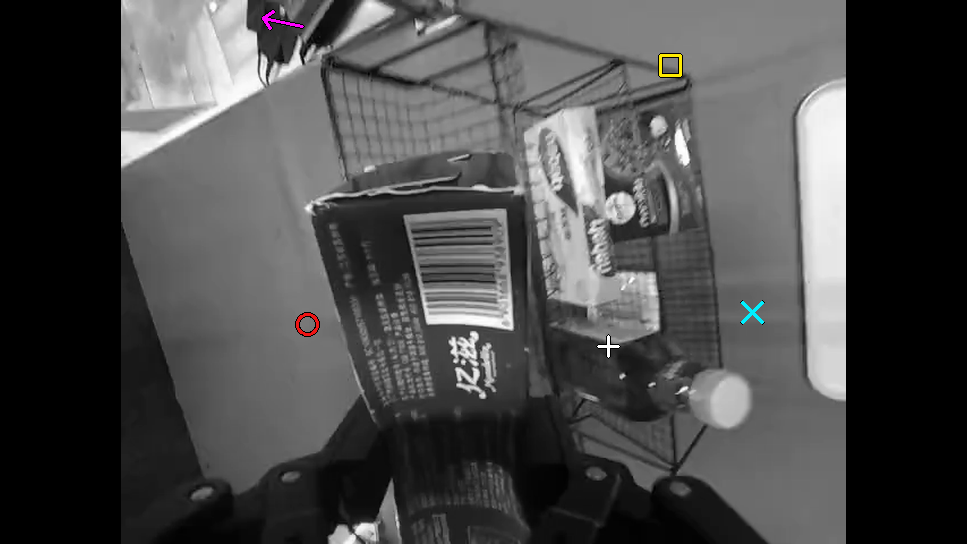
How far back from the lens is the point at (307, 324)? Roughly 101 cm
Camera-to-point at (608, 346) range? Roughly 40 cm
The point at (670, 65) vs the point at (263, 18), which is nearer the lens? The point at (670, 65)
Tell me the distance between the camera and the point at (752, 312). Roughly 58 cm
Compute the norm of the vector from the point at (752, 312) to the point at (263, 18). Roughly 103 cm
